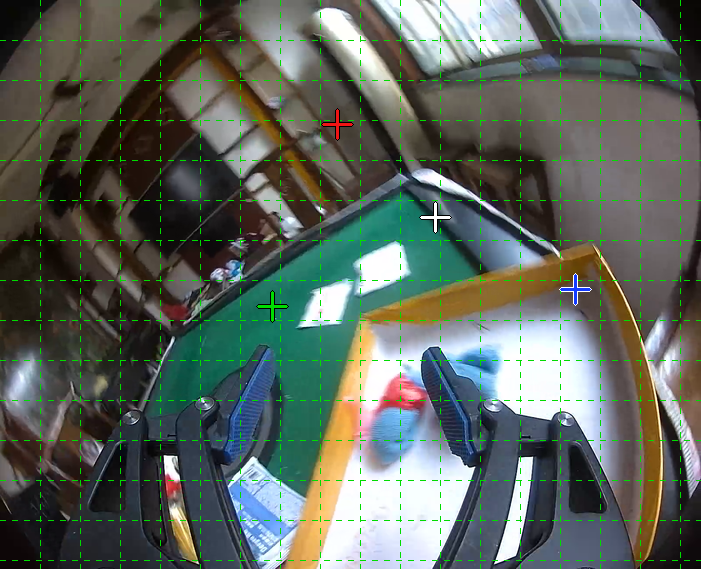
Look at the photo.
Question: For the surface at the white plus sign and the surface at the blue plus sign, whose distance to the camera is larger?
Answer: the surface at the white plus sign

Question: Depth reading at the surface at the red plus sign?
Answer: around 2016 millimeters

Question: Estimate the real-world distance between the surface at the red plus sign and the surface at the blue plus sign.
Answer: around 2327 millimeters

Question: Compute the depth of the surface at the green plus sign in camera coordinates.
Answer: around 506 millimeters

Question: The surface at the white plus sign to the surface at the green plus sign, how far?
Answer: around 334 millimeters

